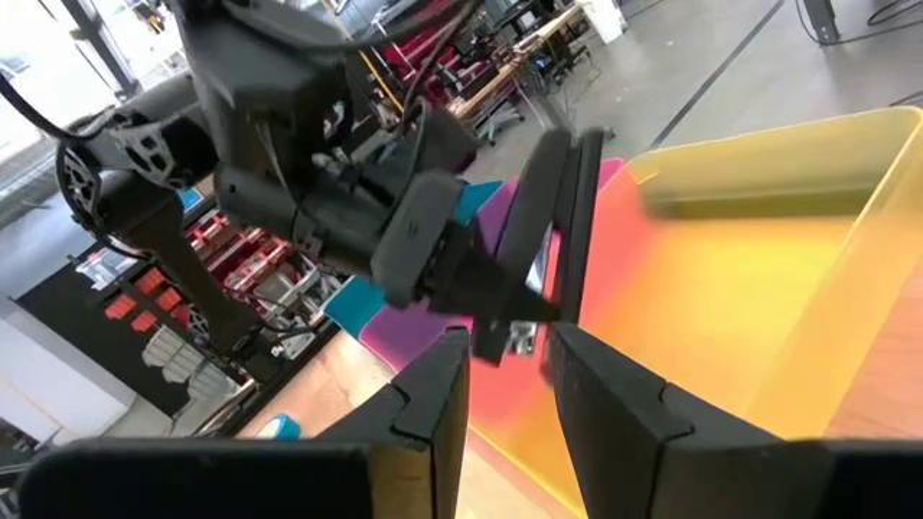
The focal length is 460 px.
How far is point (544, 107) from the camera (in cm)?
312.9
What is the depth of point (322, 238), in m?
0.252
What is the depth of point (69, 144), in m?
0.352
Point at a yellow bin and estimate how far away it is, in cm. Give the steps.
Position in the image: (747, 304)
Endpoints: (629, 163), (896, 296)
Size in pixels = √((896 − 629)² + (296 − 163)²) = 298 px
True size ≈ 19.4 cm
Depth = focal length × true size / size in pixels = 460 × 19.4 / 298 = 29.9 cm
